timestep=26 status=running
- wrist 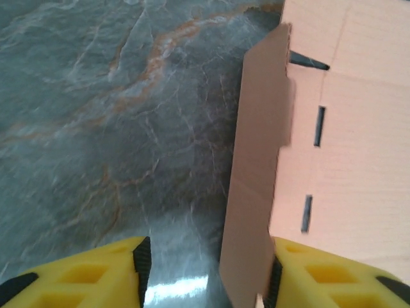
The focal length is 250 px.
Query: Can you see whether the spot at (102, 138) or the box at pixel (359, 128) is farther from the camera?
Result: box at pixel (359, 128)
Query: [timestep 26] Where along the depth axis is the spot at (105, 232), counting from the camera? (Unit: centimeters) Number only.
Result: 10
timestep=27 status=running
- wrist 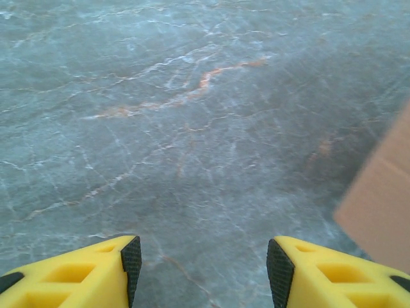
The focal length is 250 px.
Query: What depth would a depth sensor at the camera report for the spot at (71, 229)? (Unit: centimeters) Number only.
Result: 14
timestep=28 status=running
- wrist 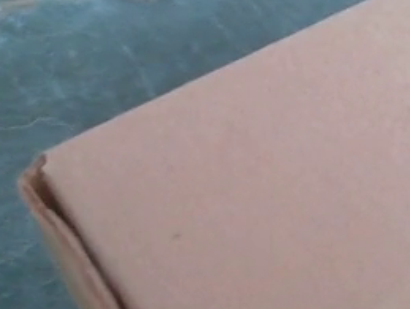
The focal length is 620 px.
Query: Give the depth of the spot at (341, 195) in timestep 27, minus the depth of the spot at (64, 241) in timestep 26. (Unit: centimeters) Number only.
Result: 9
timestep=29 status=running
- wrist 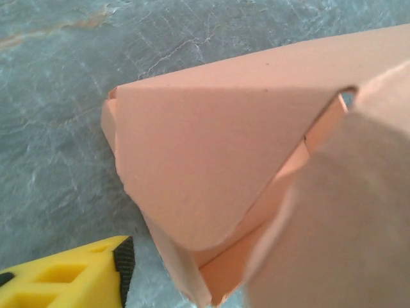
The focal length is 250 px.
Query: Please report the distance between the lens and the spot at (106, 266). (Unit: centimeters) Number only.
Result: 7
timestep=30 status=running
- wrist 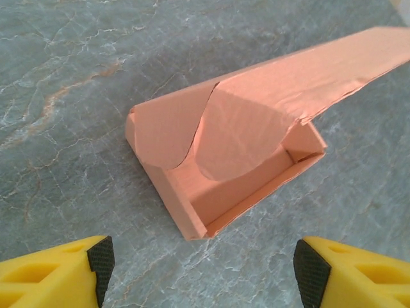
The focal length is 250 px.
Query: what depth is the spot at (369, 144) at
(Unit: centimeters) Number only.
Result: 33
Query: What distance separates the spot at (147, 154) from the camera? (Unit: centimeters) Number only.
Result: 15
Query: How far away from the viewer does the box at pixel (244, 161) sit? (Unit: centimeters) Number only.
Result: 8
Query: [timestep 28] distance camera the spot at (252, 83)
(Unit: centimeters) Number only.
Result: 9
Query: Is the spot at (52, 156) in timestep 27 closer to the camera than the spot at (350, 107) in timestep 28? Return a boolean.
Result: False
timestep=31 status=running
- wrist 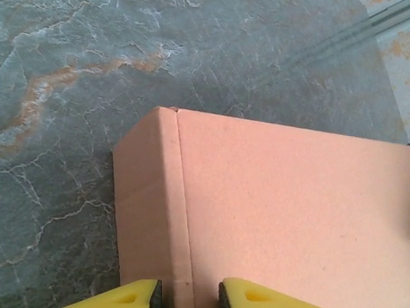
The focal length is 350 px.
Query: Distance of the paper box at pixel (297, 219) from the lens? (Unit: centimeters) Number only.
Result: 12
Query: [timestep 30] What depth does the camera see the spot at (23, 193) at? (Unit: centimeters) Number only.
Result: 18
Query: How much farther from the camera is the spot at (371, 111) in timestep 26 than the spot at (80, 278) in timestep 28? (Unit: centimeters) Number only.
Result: 5
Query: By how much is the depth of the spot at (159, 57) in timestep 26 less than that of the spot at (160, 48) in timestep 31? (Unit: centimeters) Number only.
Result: 7
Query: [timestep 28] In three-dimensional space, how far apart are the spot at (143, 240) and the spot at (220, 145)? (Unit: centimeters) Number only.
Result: 2
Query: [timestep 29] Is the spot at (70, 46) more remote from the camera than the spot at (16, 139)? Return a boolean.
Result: True
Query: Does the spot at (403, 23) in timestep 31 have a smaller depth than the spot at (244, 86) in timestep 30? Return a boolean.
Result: False
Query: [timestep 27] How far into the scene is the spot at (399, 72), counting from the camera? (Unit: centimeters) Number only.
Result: 29
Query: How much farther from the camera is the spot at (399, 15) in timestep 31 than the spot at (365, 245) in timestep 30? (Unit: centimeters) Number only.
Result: 41
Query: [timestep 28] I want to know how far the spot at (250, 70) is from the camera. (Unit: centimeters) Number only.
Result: 10
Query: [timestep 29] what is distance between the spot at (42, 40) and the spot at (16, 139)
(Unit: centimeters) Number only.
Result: 6
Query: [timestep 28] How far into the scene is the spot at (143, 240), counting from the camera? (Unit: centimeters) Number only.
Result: 8
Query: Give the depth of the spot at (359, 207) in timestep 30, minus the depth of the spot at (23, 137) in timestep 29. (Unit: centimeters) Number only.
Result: 15
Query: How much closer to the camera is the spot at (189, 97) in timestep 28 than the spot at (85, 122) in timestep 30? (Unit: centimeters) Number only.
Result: 12
